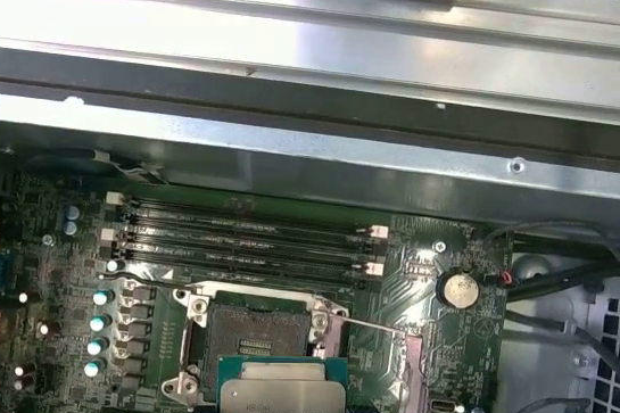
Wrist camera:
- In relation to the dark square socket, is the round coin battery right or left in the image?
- Right
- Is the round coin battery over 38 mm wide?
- No
